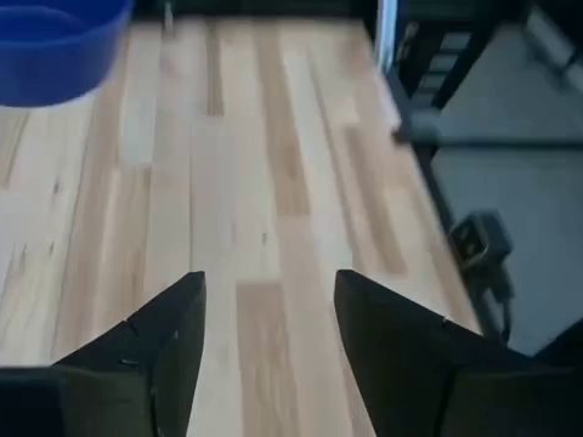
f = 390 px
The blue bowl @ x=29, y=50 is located fifteen centimetres from the end effector's fingertips.
